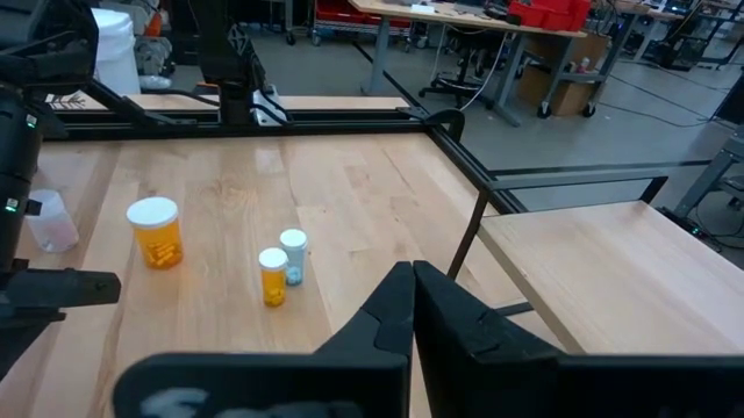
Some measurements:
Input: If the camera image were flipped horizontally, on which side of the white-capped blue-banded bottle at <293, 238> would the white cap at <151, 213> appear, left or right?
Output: right
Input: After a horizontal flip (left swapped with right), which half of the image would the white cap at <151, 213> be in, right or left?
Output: right
